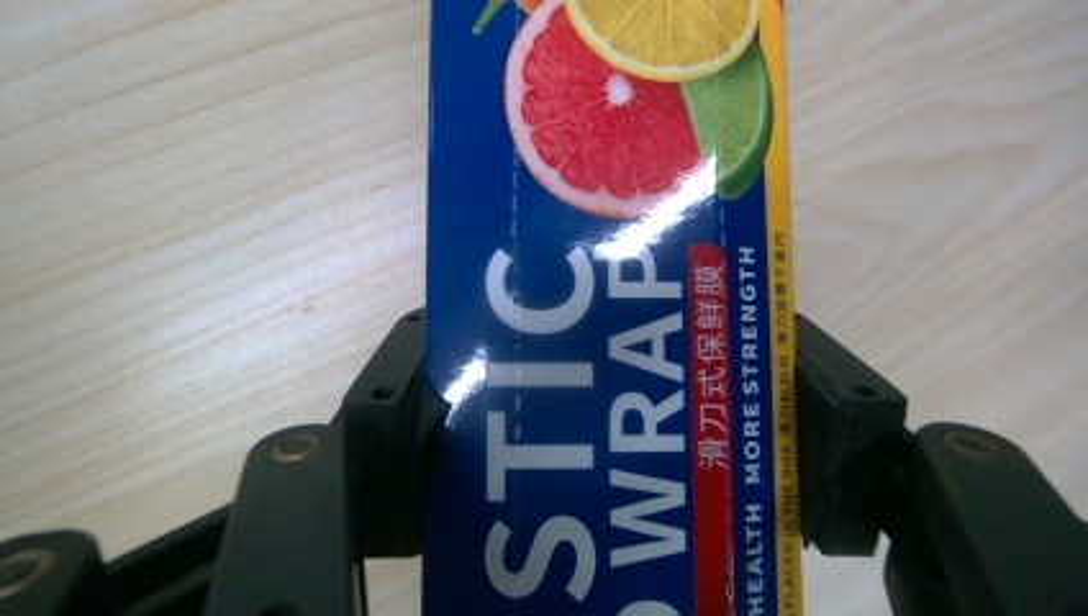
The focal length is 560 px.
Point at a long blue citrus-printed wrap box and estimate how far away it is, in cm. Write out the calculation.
Position in the image: (614, 486)
Edge pixels: (429, 308), (791, 308)
Size in the image = 791 - 429 = 362 px
Physical size ~ 5.2 cm
Distance from the camera = focal length * physical size / size in the image = 560 * 5.2 / 362 = 8.0 cm
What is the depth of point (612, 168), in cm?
8.1
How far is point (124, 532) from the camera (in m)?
0.14
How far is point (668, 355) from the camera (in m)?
0.08
